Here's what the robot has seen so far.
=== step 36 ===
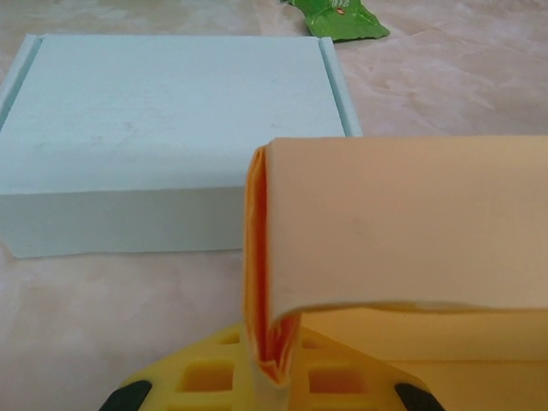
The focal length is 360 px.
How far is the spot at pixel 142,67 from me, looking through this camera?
16.9 cm.

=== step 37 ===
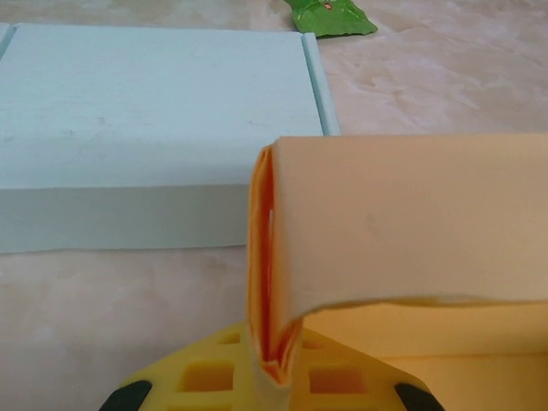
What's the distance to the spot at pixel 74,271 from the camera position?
15.0 cm.

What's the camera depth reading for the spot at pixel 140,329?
14.0 cm.

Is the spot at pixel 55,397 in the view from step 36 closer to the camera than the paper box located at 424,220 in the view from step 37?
Nope.

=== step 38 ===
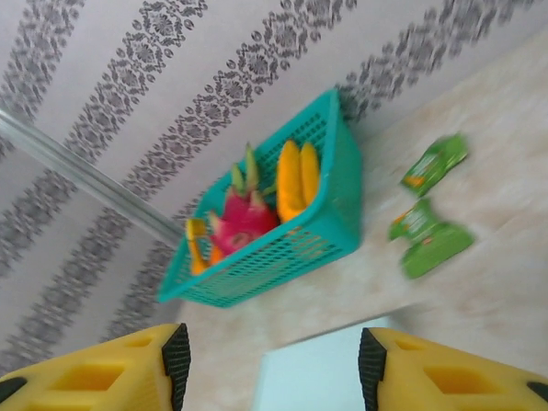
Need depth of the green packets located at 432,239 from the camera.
34.2 cm.

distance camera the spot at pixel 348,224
41.5 cm.

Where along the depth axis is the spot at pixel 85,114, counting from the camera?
66.8 cm.

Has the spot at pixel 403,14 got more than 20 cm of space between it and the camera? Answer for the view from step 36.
Yep.

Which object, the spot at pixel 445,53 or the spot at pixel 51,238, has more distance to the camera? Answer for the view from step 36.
The spot at pixel 445,53.

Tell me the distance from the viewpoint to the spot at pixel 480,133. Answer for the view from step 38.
39.8 cm.

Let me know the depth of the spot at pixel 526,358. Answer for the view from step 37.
13.7 cm.

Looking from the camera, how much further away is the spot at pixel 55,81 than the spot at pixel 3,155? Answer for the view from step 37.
2.4 cm.

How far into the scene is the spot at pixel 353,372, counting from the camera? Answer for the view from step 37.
6.9 cm.

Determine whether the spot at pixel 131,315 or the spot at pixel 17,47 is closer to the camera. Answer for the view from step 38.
The spot at pixel 17,47.

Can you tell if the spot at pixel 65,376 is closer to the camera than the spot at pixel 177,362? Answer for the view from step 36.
Nope.

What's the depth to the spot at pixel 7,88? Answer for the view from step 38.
66.4 cm.

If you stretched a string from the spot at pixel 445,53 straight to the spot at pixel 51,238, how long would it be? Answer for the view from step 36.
28.6 cm.

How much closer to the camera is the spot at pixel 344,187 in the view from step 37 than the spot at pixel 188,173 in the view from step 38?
66.2 cm.

